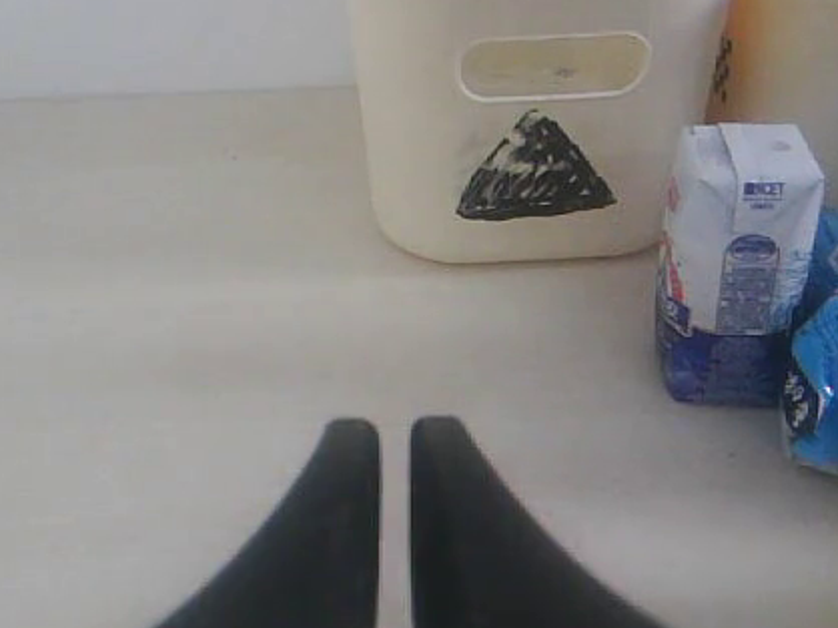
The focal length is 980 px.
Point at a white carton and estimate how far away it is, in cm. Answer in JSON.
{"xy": [746, 189], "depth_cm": 32.7}
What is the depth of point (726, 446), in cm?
37.7
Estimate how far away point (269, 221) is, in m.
0.535
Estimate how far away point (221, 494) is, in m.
0.367
